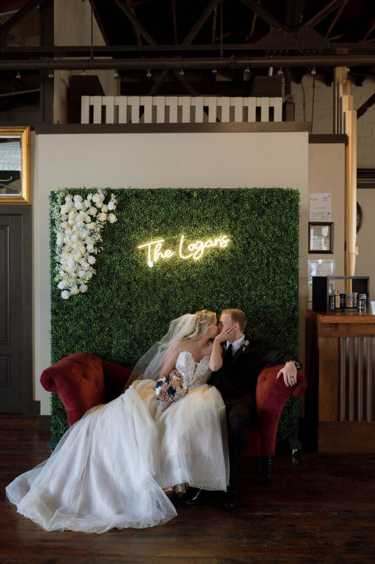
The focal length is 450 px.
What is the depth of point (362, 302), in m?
4.527
